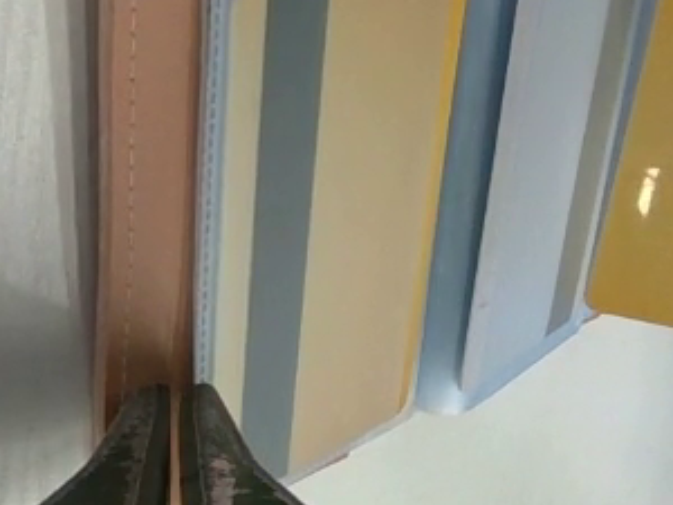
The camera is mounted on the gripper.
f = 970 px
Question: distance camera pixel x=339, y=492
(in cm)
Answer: about 20.1 centimeters

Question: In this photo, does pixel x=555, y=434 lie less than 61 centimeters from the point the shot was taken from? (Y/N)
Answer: Y

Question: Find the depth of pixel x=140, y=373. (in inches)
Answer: about 5.5 inches

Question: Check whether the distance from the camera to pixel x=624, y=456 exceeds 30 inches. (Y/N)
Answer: N

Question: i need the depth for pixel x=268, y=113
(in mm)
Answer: about 138 millimeters

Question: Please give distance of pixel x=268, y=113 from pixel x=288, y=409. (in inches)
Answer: about 2.1 inches

